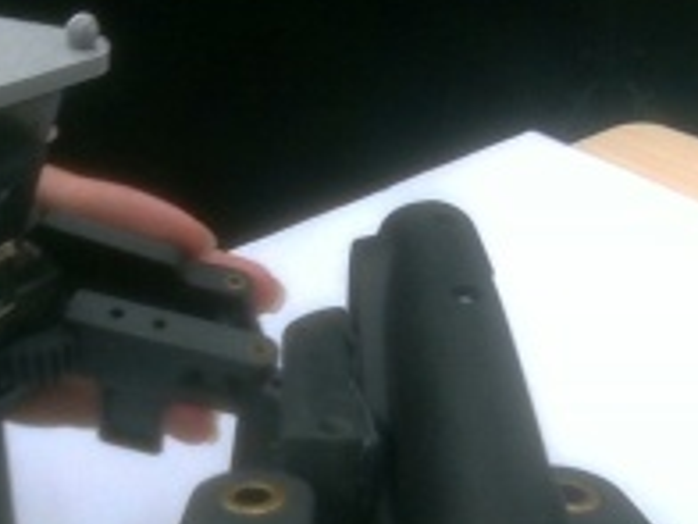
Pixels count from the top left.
**Question:** Find the depth of point x=254, y=397. [cm] No need to be exact. Leave out the unit.
**Answer:** 17

**Question:** Camera-to-point x=247, y=98 range? [cm] No need to be exact. Leave out the unit.
**Answer:** 117

**Question:** Point x=596, y=436 and point x=443, y=80: distance? [cm] No need to be exact. Leave out the unit.
**Answer:** 113

**Question:** From the camera's point of view, which is nearer: point x=596, y=436 or point x=443, y=80?
**Answer:** point x=596, y=436

**Question:** Need the farther of point x=500, y=5 and point x=169, y=1 from the camera.
**Answer:** point x=500, y=5

**Question:** Tell me how far into the scene point x=261, y=390 sits, measured from the camera. [cm] No need to be exact. Leave out the unit.
**Answer:** 17

**Question:** Measure point x=500, y=5 to point x=254, y=397, straight line. [cm] No need to be exact. Leave out the unit.
**Answer:** 134

